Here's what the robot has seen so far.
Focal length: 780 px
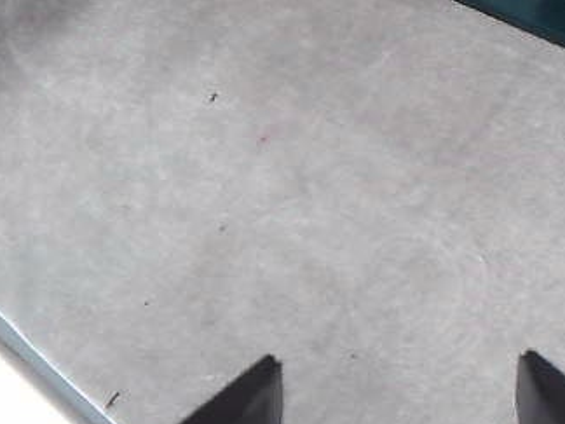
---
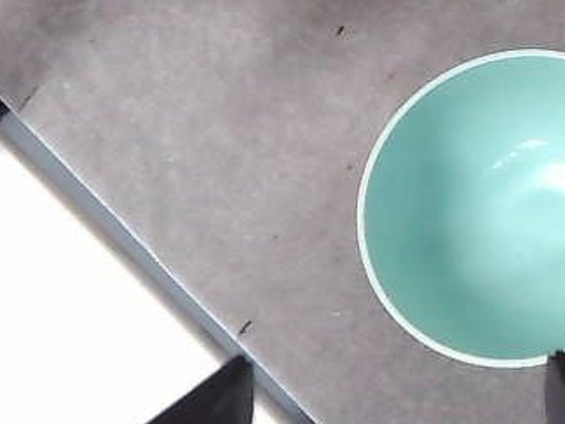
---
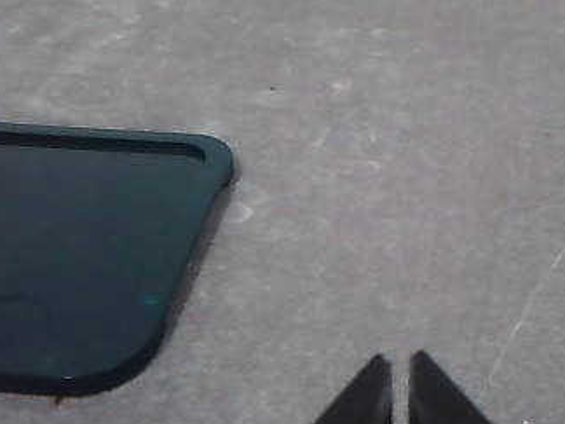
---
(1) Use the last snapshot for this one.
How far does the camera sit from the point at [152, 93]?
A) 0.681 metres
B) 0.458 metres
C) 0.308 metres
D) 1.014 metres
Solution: B
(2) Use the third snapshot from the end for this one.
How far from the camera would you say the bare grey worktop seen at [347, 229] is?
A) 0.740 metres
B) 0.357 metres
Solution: B
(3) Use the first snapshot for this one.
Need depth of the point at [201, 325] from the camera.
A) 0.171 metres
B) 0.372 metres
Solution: B
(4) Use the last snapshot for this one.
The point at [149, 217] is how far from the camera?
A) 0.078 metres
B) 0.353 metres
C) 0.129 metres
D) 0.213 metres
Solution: B
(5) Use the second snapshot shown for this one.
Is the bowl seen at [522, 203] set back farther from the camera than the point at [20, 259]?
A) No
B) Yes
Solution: A
